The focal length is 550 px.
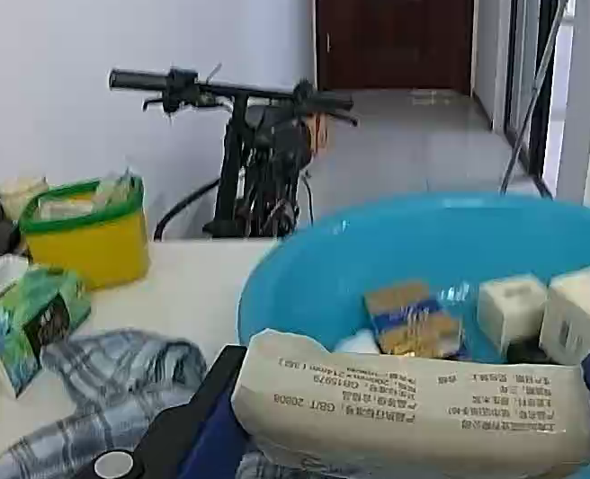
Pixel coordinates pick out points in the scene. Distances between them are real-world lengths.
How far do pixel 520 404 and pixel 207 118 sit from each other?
188.5 centimetres

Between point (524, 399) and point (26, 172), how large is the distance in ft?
3.242

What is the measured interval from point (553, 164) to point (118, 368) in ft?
8.599

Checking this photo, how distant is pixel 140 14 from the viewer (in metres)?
1.312

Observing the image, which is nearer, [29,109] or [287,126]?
[29,109]

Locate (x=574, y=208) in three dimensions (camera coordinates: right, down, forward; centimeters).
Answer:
(25.0, -2.7, 45.1)

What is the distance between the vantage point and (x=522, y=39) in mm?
2799

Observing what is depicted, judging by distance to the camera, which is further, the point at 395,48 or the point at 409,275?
the point at 395,48

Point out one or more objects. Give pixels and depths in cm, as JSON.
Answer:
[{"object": "tub", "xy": [90, 245], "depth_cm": 54.1}]

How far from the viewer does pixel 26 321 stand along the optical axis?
1.449 feet

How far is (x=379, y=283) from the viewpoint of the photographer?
47.5 cm

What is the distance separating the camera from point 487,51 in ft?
11.426

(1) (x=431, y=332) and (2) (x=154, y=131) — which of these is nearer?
(1) (x=431, y=332)

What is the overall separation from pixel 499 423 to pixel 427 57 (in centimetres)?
433.1

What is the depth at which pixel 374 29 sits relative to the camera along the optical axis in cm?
402.6

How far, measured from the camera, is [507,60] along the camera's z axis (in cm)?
305.8

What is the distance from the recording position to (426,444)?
0.096 m

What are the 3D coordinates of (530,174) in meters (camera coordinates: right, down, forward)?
(1.202, -0.332, 2.644)
